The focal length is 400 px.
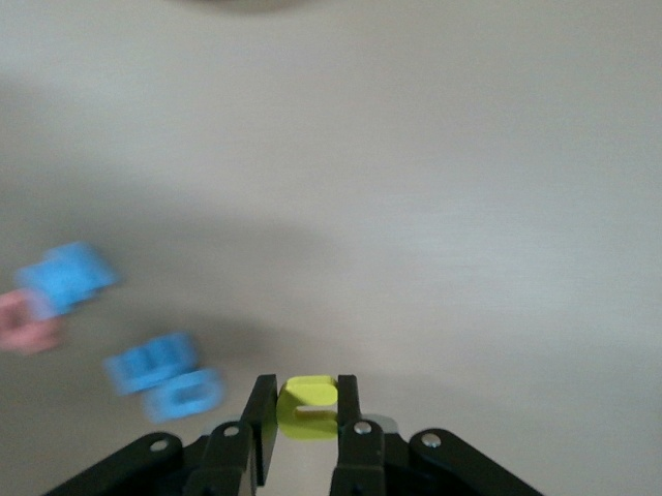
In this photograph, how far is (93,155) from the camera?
0.23 metres

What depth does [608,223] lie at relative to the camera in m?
0.23

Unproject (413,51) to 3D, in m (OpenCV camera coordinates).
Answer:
(0.046, -0.115, 0.231)

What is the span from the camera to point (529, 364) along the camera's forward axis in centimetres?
23.5

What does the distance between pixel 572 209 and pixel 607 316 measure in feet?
0.22

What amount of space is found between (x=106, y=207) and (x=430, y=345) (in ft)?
0.67

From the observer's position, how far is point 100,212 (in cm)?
23.0

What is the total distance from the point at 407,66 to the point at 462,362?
6.91 inches

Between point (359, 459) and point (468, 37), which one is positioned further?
point (468, 37)

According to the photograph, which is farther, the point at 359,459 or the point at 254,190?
the point at 254,190

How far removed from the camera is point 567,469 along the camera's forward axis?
0.24m

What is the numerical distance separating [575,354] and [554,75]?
6.50 inches

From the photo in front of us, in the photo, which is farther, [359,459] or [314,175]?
[314,175]

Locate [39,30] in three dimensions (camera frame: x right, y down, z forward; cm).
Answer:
(-16.8, -12.6, 22.8)

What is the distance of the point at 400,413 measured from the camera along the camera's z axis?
0.767ft

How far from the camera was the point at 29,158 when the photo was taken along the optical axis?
22.9 cm

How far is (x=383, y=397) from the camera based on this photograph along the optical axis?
0.23 m

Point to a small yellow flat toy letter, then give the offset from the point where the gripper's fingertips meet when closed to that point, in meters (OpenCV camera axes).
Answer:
(307,407), offset (0.001, -0.001, -0.014)
